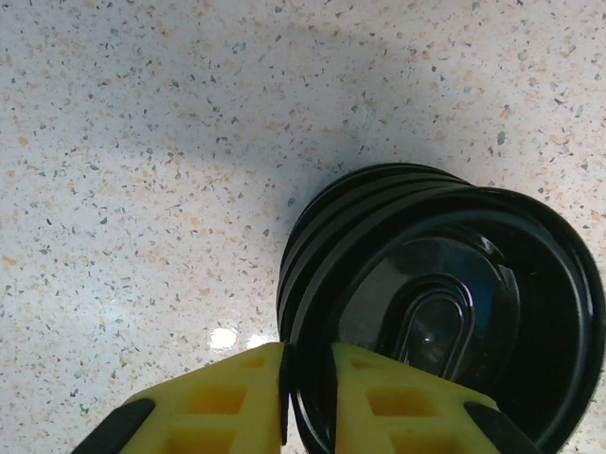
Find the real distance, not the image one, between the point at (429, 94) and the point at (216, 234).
11 cm

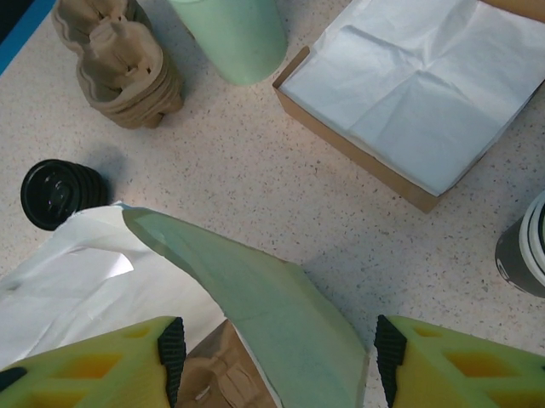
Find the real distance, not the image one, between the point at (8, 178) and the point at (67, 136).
12 cm

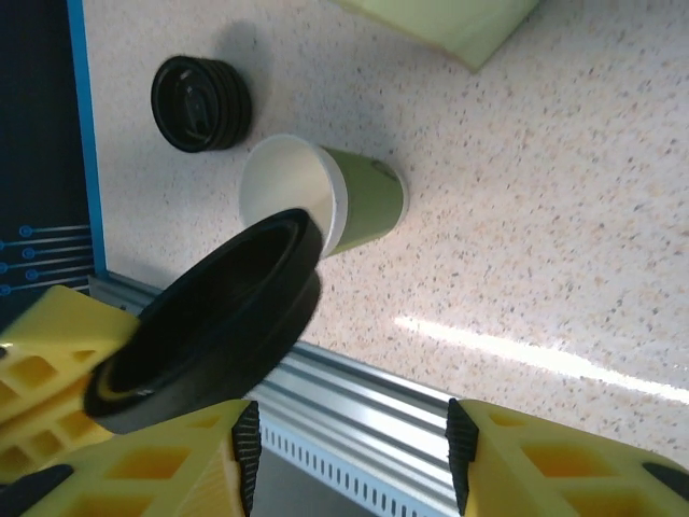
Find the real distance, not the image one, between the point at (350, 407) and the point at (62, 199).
63 cm

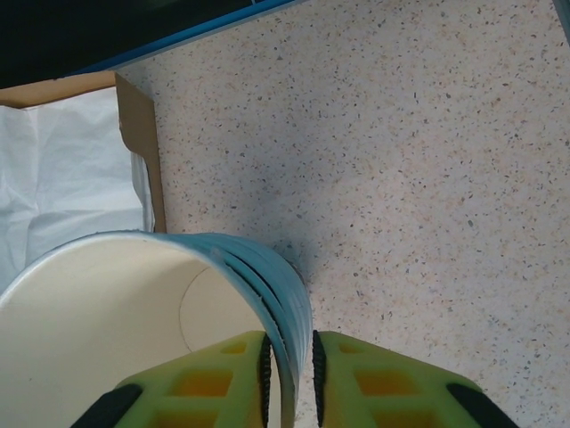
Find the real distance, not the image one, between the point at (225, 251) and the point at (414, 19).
29 cm

